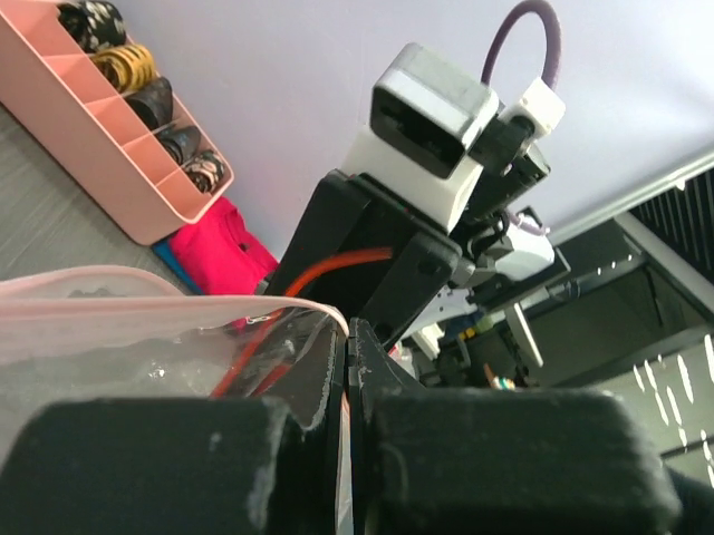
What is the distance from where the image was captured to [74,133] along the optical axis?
1.635 ft

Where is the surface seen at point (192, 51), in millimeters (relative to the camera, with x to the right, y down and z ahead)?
(-255, -336, 669)

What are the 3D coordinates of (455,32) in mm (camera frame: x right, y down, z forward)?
(153, -371, 680)

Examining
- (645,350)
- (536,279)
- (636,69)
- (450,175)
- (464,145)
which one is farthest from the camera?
(645,350)

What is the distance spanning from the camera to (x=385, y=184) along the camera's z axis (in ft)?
0.638

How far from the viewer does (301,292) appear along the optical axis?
0.657 ft

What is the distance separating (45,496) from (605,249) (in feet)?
3.868

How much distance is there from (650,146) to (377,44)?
552mm

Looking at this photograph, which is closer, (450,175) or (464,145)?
(464,145)

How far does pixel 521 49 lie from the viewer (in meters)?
0.695

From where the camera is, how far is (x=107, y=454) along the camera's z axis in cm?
3.1

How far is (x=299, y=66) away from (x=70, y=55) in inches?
12.28

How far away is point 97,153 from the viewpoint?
509 millimetres

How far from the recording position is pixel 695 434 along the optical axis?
3.142 metres

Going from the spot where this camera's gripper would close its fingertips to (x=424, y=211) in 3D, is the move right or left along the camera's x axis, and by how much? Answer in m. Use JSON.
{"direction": "right", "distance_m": 0.033}

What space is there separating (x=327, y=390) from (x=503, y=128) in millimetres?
126

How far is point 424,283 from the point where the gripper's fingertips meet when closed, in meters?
0.048

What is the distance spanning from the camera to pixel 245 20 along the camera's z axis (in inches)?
25.63

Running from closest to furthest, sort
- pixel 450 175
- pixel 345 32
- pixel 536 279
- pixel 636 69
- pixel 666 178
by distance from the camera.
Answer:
pixel 450 175, pixel 536 279, pixel 345 32, pixel 636 69, pixel 666 178

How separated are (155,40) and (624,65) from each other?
2.475ft

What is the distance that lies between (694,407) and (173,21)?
393.4cm

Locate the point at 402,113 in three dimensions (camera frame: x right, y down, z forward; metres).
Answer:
(0.016, -0.057, 0.159)

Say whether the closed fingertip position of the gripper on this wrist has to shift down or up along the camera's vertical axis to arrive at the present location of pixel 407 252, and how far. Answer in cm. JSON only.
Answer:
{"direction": "up", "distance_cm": 2.5}

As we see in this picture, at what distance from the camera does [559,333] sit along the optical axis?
3560 mm

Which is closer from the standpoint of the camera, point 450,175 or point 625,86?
point 450,175

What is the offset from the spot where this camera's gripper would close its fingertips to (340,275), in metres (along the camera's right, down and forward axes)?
(-0.005, -0.015, 0.057)

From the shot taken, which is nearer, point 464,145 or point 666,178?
point 464,145
